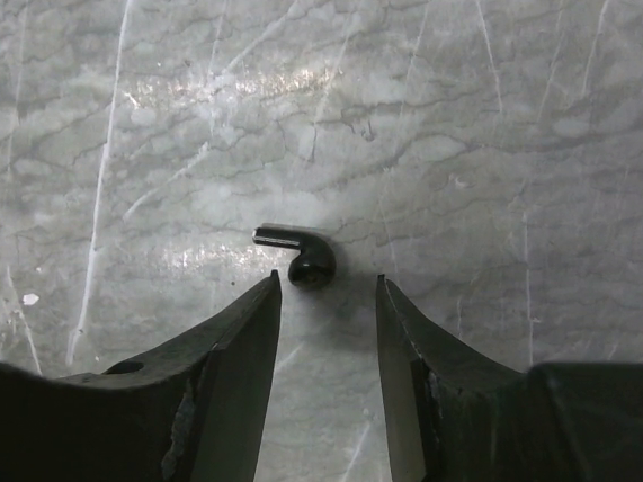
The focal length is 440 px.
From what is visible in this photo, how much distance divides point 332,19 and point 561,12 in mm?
67

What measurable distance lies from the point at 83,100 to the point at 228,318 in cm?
11.2

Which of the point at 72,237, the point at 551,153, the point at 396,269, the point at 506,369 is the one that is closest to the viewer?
the point at 506,369

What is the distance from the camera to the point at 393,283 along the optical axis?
5.44 inches

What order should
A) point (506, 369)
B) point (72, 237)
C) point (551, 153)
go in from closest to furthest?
point (506, 369) → point (551, 153) → point (72, 237)

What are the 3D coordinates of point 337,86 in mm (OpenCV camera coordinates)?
(5, -50, 141)

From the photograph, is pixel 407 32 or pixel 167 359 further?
pixel 407 32

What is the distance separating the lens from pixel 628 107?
0.403 ft

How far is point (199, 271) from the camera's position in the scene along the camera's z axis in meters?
0.17

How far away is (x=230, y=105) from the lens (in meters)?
0.15

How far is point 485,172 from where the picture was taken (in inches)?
5.38

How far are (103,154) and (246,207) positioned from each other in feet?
0.20

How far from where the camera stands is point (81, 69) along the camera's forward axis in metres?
0.16

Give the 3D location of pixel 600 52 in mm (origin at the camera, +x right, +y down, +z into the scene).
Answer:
(80, -54, 121)

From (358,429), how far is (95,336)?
4.59 inches

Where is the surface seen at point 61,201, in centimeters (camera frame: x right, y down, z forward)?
(-10.3, -1.6, 17.8)

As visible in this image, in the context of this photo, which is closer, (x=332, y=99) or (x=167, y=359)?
(x=167, y=359)

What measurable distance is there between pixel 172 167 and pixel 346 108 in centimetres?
6.7

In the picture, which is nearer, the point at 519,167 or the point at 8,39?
the point at 519,167

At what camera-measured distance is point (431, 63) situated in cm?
13.3

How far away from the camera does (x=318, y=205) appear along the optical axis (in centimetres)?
15.3

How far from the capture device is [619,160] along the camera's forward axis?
4.99 inches

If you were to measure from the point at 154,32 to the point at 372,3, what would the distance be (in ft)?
0.24
